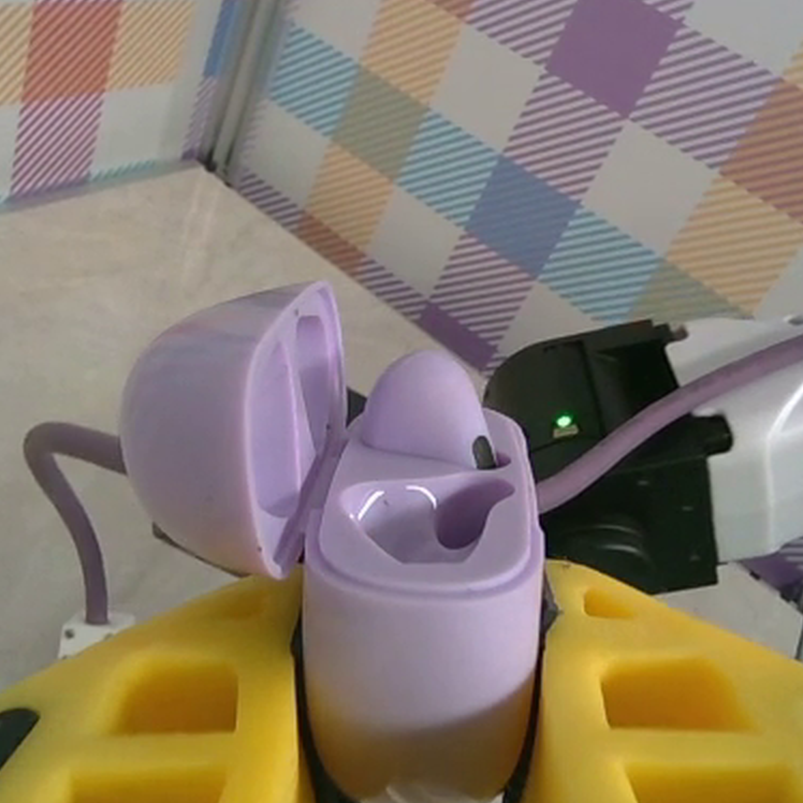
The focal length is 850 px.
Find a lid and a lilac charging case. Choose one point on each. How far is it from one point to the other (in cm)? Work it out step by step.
Lid: at (235, 400), depth ~ 6.8 cm
Lilac charging case: at (415, 539), depth ~ 7.8 cm
Gap across the image ~ 2.0 cm
Depth gap = 7.8 - 6.8 = 1.0 cm
Straight-line distance = sqrt(gap across the image**2 + depth gap**2) = sqrt(2.0**2 + 1.0**2) = 2.2 cm
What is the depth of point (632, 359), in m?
0.271
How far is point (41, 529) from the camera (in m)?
0.487
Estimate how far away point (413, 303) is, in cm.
89.2
